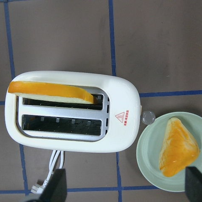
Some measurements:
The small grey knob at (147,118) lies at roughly 319 millimeters from the camera.
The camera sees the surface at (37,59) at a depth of 471 millimeters.
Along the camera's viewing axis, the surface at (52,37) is 461 millimeters out.
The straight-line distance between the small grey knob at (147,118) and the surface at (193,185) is 194 millimeters.
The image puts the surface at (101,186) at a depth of 502 millimeters.
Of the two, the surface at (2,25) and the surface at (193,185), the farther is the surface at (2,25).
